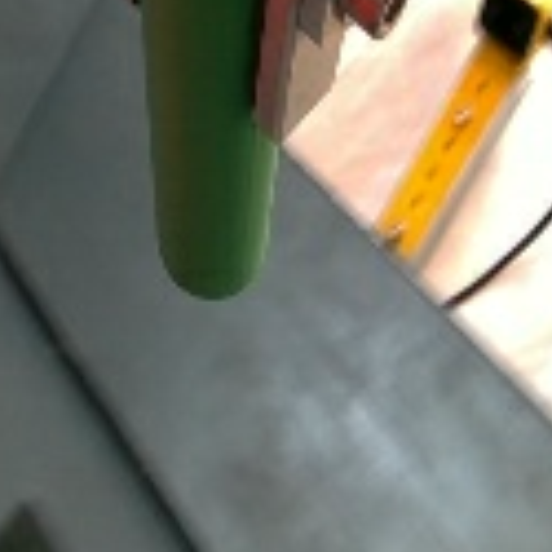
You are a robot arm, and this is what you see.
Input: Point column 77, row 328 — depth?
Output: Around 17.3 inches.
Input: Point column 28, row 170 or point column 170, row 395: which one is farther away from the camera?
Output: Point column 28, row 170.
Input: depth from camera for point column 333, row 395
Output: Around 17.3 inches.
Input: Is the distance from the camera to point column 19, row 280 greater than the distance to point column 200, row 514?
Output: Yep.
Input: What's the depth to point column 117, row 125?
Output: Around 20.4 inches.
